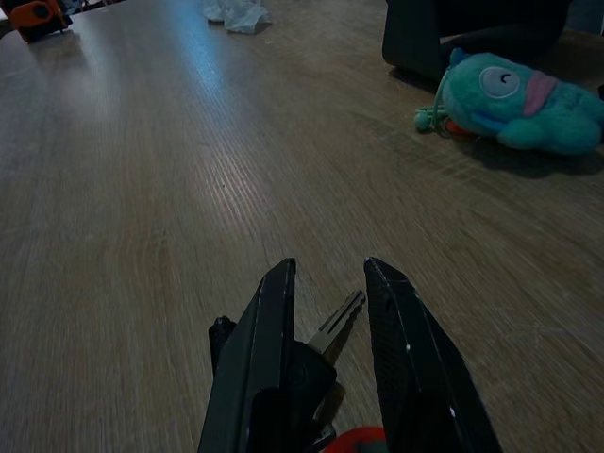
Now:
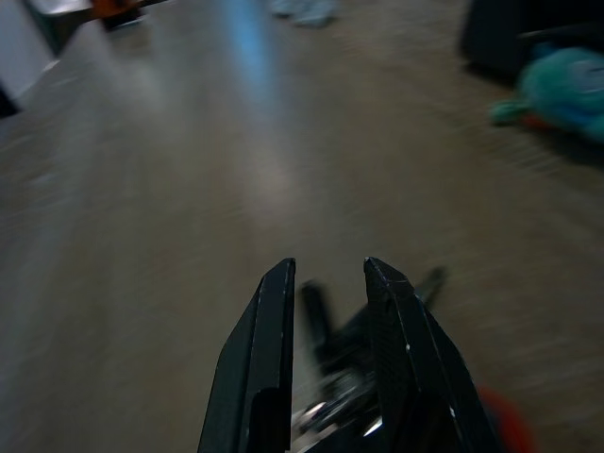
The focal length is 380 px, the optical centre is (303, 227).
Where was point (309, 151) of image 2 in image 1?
[234, 167]
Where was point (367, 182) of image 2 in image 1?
[292, 199]
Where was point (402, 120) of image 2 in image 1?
[330, 129]
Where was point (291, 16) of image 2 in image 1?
[225, 22]
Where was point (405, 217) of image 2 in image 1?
[328, 235]
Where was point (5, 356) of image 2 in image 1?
out of view
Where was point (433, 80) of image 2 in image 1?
[362, 87]
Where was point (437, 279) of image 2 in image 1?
[357, 301]
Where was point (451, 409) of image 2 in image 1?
on the gripper
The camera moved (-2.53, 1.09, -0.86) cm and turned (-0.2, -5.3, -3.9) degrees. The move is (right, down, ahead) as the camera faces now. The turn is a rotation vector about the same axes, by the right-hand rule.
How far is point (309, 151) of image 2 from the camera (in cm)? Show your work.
Same point in image 1: (234, 167)
Lens distortion: small
Corrected for the turn = (234, 167) rotated by (0.2, 5.3, 3.9) degrees = (274, 163)
Disparity in x = 274 - 309 = -35 px
Pixels from centre = 274 - 303 = -29 px
Depth = (focal length · move right - pixels from centre · move ahead) / disparity = (380 · (-2.53) - (-29) · (-0.86)) / (-35) = (-961.4 - 24.94) / (-35) = -986.34 / (-35) = 28.2 cm
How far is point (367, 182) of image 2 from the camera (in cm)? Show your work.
Same point in image 1: (292, 199)
Lens distortion: small
Corrected for the turn = (292, 199) rotated by (0.2, 5.3, 3.9) degrees = (329, 198)
Disparity in x = 329 - 367 = -38 px
Pixels from centre = 329 - 303 = 26 px
Depth = (focal length · move right - pixels from centre · move ahead) / disparity = (380 · (-2.53) - 26 · (-0.86)) / (-38) = (-961.4 - (-22.36)) / (-38) = -939.04 / (-38) = 24.7 cm
